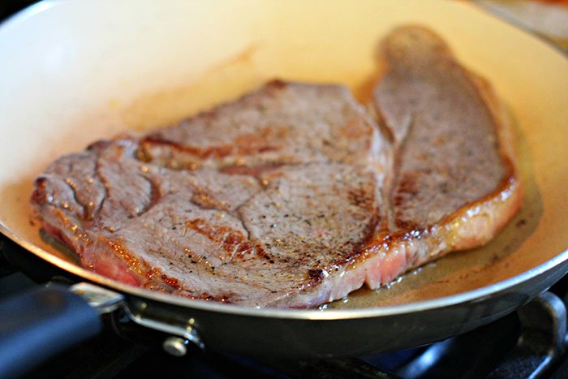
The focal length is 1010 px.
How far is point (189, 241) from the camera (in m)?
0.429
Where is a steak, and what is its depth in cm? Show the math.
Position in the image: (295, 185)
Endpoints: (48, 230), (506, 148)
Apparent span = √((506 - 48)² + (230 - 148)²) = 465 px
Actual span ≈ 21.5 cm
Distance = focal length × actual span / apparent span = 1010 × 21.5 / 465 = 46.7 cm
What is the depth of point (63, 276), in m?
0.376
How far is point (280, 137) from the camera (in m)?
0.501
